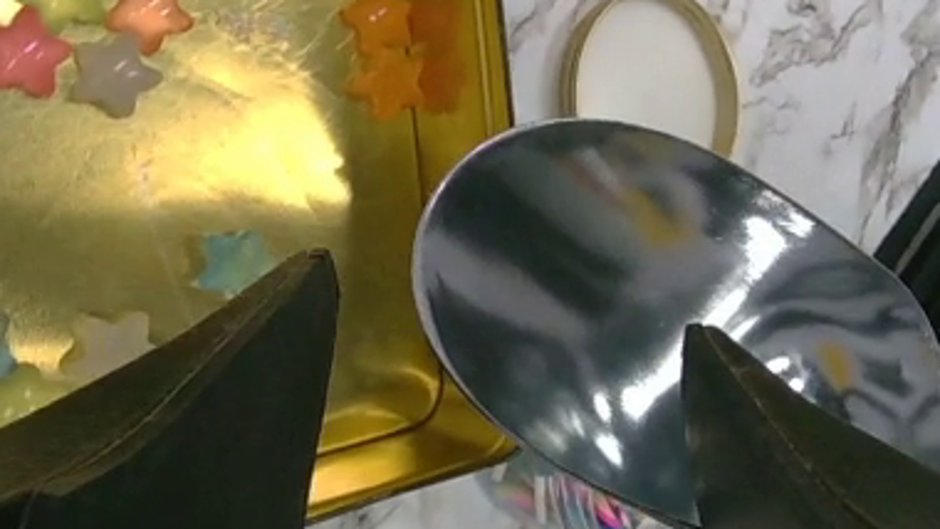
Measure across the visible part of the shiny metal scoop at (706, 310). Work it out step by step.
Physical size ~ 6.2 cm
Opposite edges: (591, 483), (783, 195)
Size in pixels = sqrt((783 - 591)**2 + (483 - 195)**2) = 346 px
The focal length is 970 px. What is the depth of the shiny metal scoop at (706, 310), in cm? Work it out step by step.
Distance = focal length * physical size / size in pixels = 970 * 6.2 / 346 = 17.4 cm
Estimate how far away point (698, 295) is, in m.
0.17
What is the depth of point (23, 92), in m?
0.24
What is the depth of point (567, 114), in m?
0.34
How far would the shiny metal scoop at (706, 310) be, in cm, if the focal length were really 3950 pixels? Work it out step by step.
Distance = focal length * physical size / size in pixels = 3950 * 6.2 / 346 = 70.8 cm
